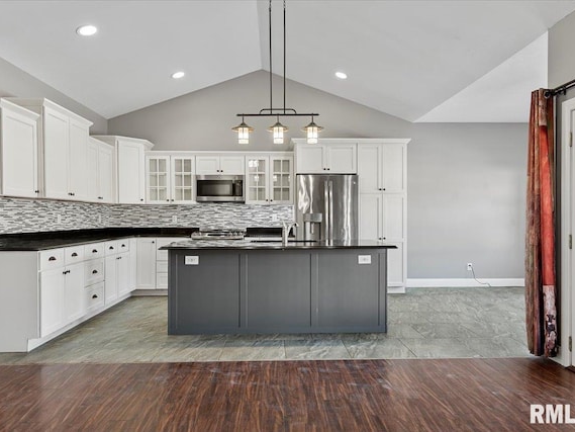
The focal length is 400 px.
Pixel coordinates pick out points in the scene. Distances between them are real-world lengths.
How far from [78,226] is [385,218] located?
453 cm

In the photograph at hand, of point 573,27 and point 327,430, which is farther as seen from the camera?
point 573,27

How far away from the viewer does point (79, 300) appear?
170 inches

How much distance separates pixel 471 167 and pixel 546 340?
4054 millimetres

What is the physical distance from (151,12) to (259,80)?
2.92 meters

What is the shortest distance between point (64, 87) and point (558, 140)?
5.50m

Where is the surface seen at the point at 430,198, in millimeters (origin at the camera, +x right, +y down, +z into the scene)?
(2413, -289, 6788)

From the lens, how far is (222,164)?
6488 mm

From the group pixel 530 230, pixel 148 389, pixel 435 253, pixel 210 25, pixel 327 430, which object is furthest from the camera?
pixel 435 253

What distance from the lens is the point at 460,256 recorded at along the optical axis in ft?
22.2

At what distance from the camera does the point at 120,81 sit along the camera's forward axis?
5567 mm

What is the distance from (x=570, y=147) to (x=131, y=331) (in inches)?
173

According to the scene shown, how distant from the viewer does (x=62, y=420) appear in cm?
242

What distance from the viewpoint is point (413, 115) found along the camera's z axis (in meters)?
6.41

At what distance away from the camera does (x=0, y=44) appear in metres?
3.89

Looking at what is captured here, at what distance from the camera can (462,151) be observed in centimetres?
679

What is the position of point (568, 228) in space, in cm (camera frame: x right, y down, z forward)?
(224, 10, 321)

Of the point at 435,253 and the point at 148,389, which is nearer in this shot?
the point at 148,389

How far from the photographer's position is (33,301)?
357 centimetres

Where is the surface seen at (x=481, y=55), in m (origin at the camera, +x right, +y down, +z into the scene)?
(1.94, -1.61, 4.04)

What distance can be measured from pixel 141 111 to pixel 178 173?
4.28 ft

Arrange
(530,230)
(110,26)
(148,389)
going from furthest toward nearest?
(110,26) → (530,230) → (148,389)

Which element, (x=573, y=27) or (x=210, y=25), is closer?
(x=573, y=27)
